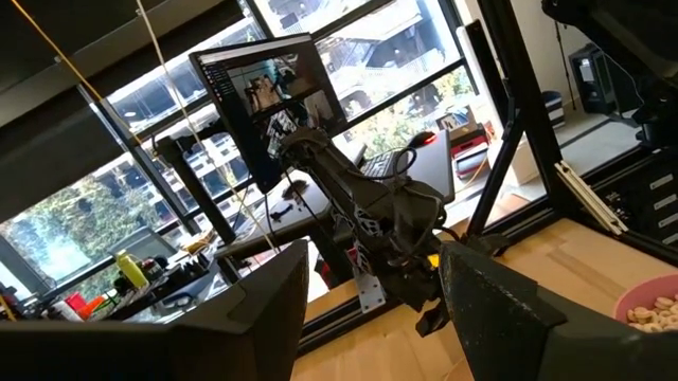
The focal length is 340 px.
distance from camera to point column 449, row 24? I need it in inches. 131.1 in
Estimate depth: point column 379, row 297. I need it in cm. 69.1 cm
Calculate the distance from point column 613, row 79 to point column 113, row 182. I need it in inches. 175.0 in
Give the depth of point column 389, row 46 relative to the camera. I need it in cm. 336.8 cm
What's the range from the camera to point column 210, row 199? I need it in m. 1.143 m
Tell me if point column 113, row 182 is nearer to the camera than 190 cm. no
